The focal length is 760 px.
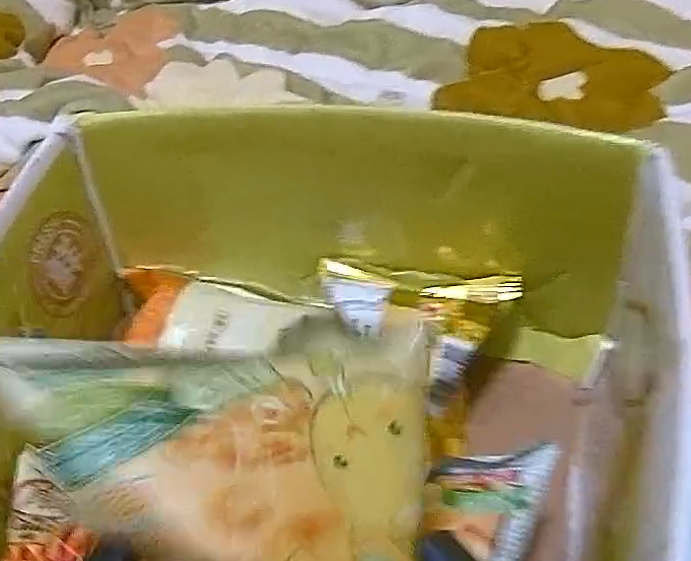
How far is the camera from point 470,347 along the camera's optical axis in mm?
291

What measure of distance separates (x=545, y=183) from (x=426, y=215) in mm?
52

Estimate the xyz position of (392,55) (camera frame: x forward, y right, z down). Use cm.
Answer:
(79.2, 5.3, -24.4)

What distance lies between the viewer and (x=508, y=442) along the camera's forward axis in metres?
0.311

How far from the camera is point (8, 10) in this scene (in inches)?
35.38

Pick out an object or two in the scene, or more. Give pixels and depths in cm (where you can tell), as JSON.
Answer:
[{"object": "green box", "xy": [364, 170], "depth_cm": 29.8}, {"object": "blurred yellow snack bag", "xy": [293, 495]}]

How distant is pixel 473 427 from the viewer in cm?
31.7

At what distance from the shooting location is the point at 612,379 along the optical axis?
28.1 centimetres

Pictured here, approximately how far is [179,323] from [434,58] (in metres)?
0.576

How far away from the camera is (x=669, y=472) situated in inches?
7.25

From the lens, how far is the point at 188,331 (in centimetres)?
29.5

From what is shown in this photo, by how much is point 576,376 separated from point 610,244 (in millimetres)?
67

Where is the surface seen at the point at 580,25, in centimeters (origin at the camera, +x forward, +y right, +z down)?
(78.0, 26.3, -28.6)

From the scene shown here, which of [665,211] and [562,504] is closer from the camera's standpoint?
[665,211]

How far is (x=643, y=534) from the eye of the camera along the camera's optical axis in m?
0.191

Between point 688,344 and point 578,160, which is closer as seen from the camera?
point 688,344

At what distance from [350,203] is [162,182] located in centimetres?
8.1

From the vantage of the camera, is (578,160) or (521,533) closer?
(521,533)
